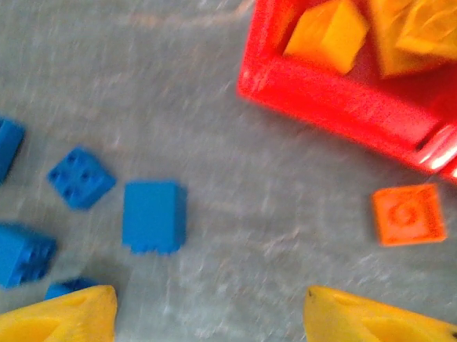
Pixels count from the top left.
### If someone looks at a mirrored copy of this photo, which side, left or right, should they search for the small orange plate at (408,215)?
Left

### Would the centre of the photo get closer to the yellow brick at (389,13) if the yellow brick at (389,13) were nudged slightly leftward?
Yes

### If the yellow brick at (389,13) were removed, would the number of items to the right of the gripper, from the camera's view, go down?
Yes

